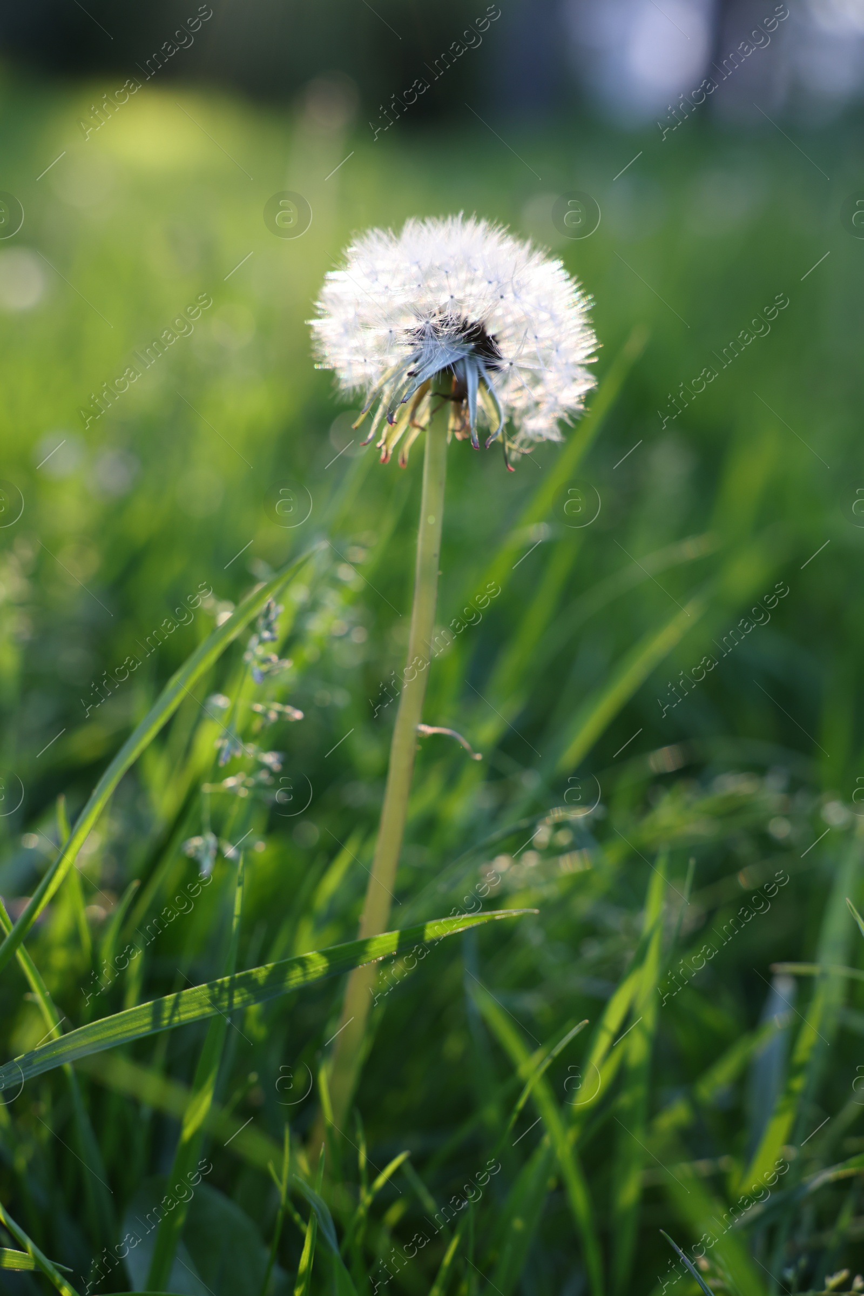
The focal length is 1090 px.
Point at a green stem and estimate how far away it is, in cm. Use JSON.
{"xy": [398, 766], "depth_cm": 17.8}
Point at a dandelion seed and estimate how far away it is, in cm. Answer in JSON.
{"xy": [456, 332], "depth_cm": 16.6}
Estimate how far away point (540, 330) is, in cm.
17.2
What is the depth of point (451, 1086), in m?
0.241
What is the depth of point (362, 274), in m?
0.173
